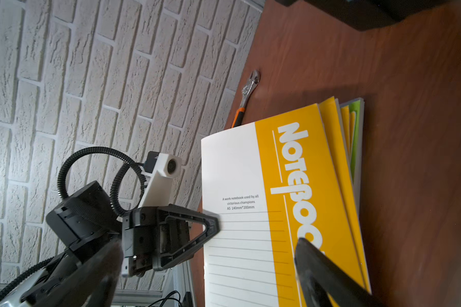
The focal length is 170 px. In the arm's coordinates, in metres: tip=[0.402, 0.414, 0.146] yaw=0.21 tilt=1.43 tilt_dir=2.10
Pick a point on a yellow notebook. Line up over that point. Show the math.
Yellow notebook: at (272, 193)
Where the gripper would land: (353, 271)
Gap right in the picture ≈ -0.026 m
Gap up in the picture ≈ 0.067 m
Picture right, in the arm's axes = (cos(yaw), sin(yaw)) = (cos(0.21), sin(0.21)) = (0.978, 0.208)
Picture up, in the arm's axes = (-sin(yaw), cos(yaw)) = (-0.208, 0.978)
Move = gap right * picture right + gap up * picture up = -0.026 * (0.978, 0.208) + 0.067 * (-0.208, 0.978) = (-0.039, 0.060) m
New position = tip + move = (0.402, 0.414) + (-0.039, 0.060) = (0.363, 0.474) m
Length of the move = sqrt((-0.039)^2 + 0.060^2) = 0.072 m
Lined up before moving (within 0.02 m)? 0.072 >= 0.02, so no
